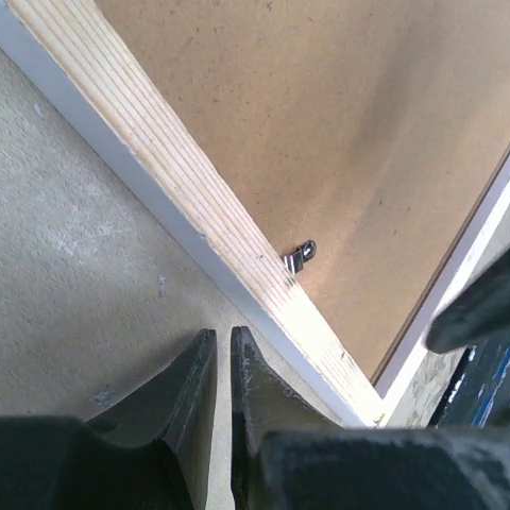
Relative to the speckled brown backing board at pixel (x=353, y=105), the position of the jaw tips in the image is lower.
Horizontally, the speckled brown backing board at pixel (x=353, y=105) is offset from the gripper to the right.
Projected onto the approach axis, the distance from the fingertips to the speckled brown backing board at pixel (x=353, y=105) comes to 6.8 centimeters.
